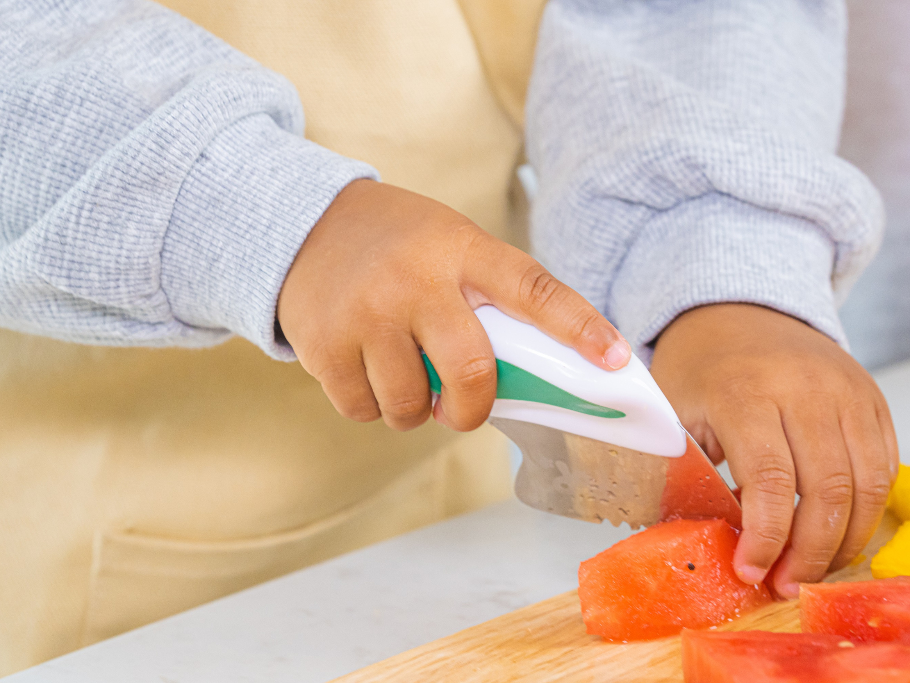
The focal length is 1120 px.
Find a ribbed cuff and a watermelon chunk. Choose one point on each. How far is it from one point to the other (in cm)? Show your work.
Ribbed cuff: at (246, 226), depth: about 31.2 cm
Watermelon chunk: at (665, 583), depth: about 30.9 cm
Gap across the image: about 15.2 cm
Depth gap = 31.2 - 30.9 = 0.3 cm
Straight-line distance = sqrt(gap across the image^2 + depth gap^2) = sqrt(15.2^2 + 0.3^2) = 15.2 cm
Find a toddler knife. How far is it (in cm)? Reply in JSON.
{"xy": [595, 434], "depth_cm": 30.8}
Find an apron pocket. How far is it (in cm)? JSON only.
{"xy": [259, 559], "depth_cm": 44.3}
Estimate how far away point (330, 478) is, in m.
0.45
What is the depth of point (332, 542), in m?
0.47
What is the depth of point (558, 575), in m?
0.37
